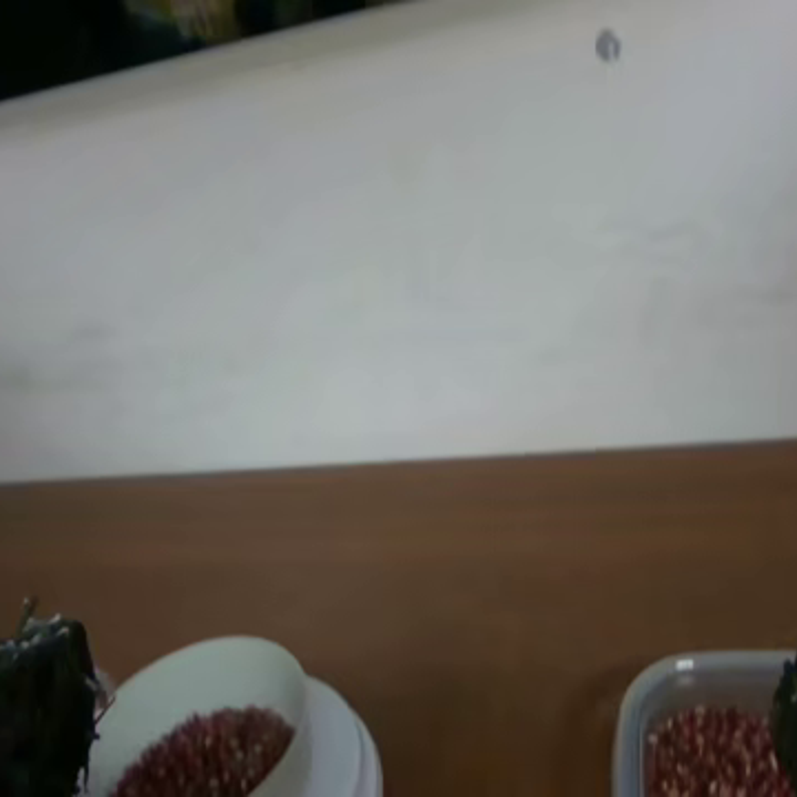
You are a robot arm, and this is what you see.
Which way to the white bowl near (235, 671) from the tool tip, left or right?
Left
If the hand keeps moving straight where it points, how far until the fingertips are level with the white bowl near (235, 671), in cm? Roughly is fine.
Around 23 centimetres
